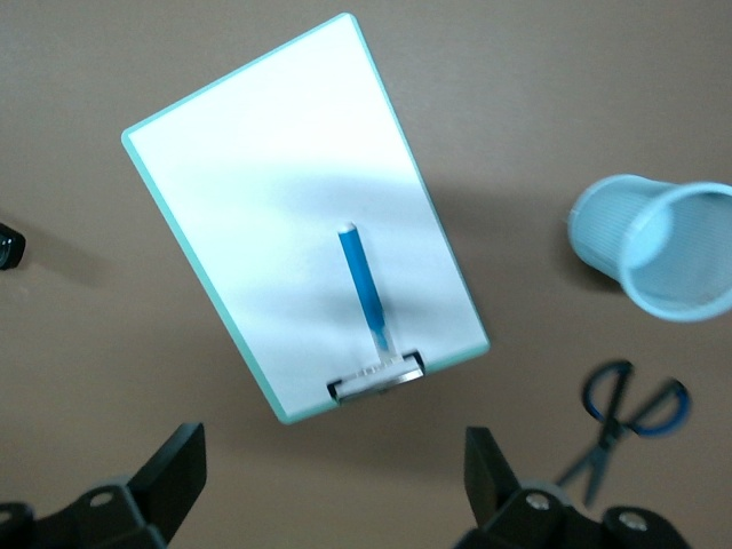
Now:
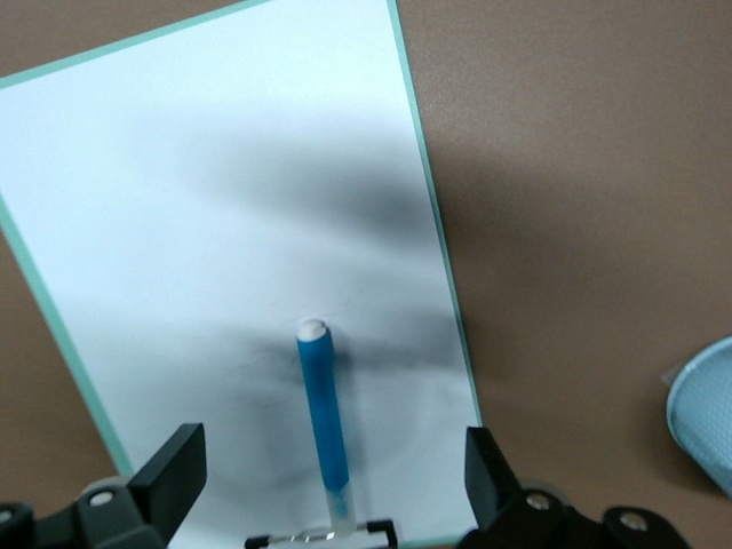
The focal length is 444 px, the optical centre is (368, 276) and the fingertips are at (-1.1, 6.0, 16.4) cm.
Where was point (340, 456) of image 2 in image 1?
[376, 304]
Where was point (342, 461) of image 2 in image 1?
[378, 307]
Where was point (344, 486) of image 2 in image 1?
[383, 327]
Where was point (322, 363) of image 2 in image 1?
[355, 247]
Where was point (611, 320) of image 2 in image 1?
[522, 192]
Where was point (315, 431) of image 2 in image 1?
[358, 292]
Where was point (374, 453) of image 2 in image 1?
[398, 304]
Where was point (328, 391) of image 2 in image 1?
[362, 263]
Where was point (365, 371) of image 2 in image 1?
[383, 249]
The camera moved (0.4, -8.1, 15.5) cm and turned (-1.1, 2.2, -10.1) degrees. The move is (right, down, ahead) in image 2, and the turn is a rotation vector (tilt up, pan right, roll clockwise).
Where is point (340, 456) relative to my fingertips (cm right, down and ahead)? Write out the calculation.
In image 1: (376, 304)
Lens distortion: small
With the camera's turn undone = (376, 304) rotated by (1.1, -2.2, 10.1) degrees = (355, 295)
Disparity in y = 295 − 456 = -161 px
Pixels from centre = 295 − 276 = 19 px
Depth = (focal length × move down − pixels from centre × move ahead) / disparity = (444 × (-8.1) − 19 × 15.5) / (-161) = (-3596.4 − 294.5) / (-161) = -3890.9 / (-161) = 24.2 cm
Right of the camera = (x − centre x) × depth / focal length = (340 − 368) × 24.2 / 444 = -1.5 cm
Down from the camera = (y − centre y) × depth / focal length = (456 − 276) × 24.2 / 444 = 9.8 cm
Offset = (right, down, depth) − fingertips = (-1.5, 9.8, 24.2) − (-1.1, 6.0, 16.4) = (-0.4, 3.8, 7.8) cm
Between the fingers? no
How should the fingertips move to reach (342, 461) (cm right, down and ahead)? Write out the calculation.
In image 1: (378, 307)
Lens distortion: small
With the camera's turn undone = (378, 307) rotated by (1.1, -2.2, 10.1) degrees = (356, 298)
Disparity in y = 298 − 461 = -163 px
Pixels from centre = 298 − 276 = 22 px
Depth = (focal length × move down − pixels from centre × move ahead) / disparity = (444 × (-8.1) − 22 × 15.5) / (-163) = (-3596.4 − 341) / (-163) = -3937.4 / (-163) = 24.2 cm
Right of the camera = (x − centre x) × depth / focal length = (342 − 368) × 24.2 / 444 = -1.4 cm
Down from the camera = (y − centre y) × depth / focal length = (461 − 276) × 24.2 / 444 = 10.1 cm
Offset = (right, down, depth) − fingertips = (-1.4, 10.1, 24.2) − (-1.1, 6.0, 16.4) = (-0.3, 4.1, 7.8) cm
Between the fingers? no
